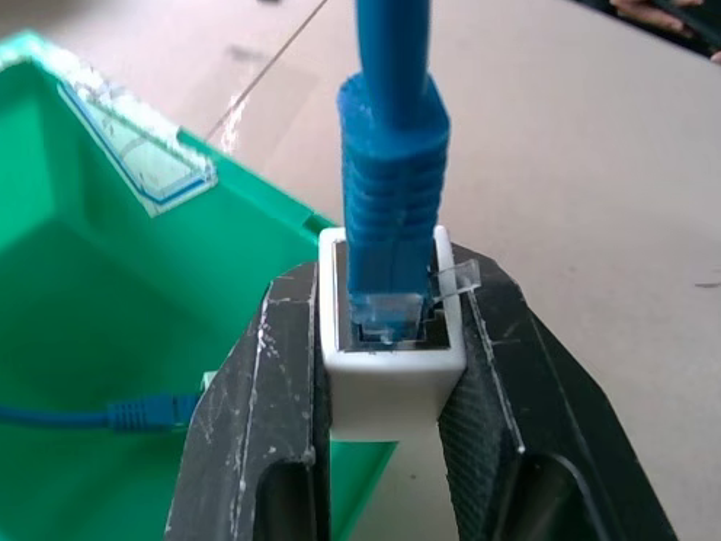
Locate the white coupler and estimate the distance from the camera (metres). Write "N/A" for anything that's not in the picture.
(x=391, y=380), 0.07 meters
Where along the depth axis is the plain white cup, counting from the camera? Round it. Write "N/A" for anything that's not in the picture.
N/A
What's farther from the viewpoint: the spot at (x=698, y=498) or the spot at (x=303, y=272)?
The farther one is the spot at (x=698, y=498).
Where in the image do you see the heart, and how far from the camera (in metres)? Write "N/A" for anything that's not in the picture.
N/A
